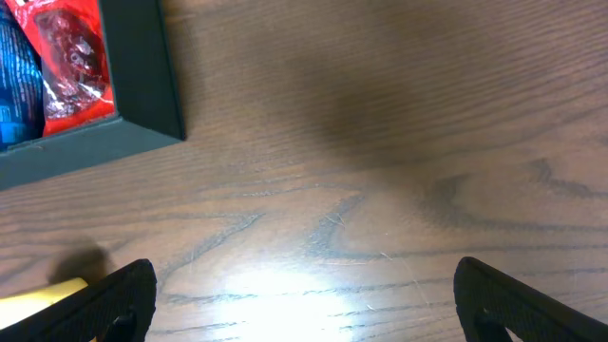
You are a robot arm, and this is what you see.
TCP to the blue packet, side/vertical/depth components?
[a] left: 8.8 inches, up: 0.2 inches and forward: 6.5 inches [b] right: 8.8 inches, up: 0.2 inches and forward: 6.5 inches
[a] left: 8.8 inches, up: 0.2 inches and forward: 6.5 inches
In the end effector's frame, what displacement reaches the red candy bag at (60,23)?
[a] left: 7.1 inches, up: 3.0 inches and forward: 7.0 inches [b] right: 7.1 inches, down: 3.0 inches and forward: 7.0 inches [c] left: 7.1 inches, down: 3.0 inches and forward: 7.0 inches [d] right: 7.1 inches, up: 3.0 inches and forward: 7.0 inches
[a] left: 7.1 inches, up: 3.0 inches and forward: 7.0 inches
